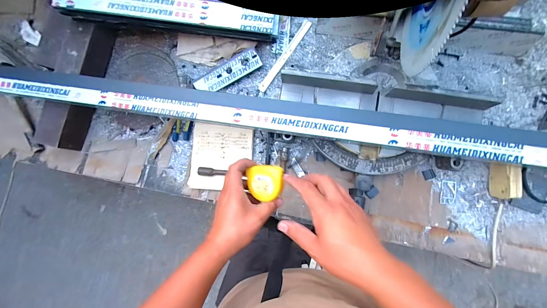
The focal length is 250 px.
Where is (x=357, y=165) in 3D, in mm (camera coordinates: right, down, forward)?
(210, 28, 622)

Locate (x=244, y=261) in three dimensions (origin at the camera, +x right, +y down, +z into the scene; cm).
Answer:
(-6.9, 25.2, 58.7)

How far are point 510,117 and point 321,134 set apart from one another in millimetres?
506

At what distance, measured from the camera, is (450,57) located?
64.6 centimetres

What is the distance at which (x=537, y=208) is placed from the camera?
0.609m

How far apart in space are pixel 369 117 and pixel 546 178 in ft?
1.516

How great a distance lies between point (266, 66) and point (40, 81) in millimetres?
614

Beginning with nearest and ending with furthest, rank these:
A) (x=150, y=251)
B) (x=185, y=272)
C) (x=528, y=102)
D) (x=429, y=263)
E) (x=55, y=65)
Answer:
(x=185, y=272)
(x=528, y=102)
(x=55, y=65)
(x=429, y=263)
(x=150, y=251)

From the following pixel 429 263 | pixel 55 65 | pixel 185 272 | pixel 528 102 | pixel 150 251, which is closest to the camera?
pixel 185 272

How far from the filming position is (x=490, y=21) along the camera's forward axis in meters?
0.635

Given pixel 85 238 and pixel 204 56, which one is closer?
pixel 204 56

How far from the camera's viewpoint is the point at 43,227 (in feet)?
4.904

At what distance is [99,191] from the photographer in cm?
142.8

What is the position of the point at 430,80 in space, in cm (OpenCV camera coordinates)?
(37.5, -17.6, 59.3)

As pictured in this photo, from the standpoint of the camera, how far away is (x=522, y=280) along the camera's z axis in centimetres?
121.1

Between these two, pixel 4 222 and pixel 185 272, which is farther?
pixel 4 222

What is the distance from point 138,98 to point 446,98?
2.432ft

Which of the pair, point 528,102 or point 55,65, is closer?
point 528,102

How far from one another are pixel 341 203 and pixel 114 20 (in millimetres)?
753

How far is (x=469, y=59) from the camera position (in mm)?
645

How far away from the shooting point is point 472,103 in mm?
572

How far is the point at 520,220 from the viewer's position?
61.0cm

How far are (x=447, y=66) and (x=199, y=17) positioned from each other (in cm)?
66.6
